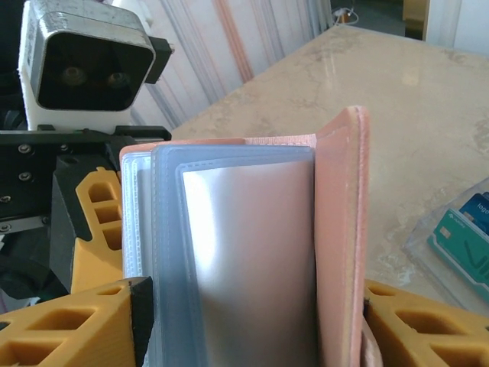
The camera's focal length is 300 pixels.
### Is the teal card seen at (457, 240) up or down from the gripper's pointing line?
Down.

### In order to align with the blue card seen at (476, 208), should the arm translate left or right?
Right.

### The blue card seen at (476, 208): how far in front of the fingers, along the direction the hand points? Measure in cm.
19.2 cm.

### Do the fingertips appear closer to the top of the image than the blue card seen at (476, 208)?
No.

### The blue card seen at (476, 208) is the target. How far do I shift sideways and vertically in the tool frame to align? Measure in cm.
Right by 23.3 cm, then down by 8.7 cm.

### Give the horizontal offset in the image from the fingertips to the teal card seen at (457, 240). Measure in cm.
Right by 21.5 cm.

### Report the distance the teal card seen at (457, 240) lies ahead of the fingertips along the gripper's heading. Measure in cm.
17.8 cm.

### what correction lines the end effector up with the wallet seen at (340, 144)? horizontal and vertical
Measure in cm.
Right by 1.9 cm, then up by 5.1 cm.

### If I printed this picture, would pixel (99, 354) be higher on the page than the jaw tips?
No.

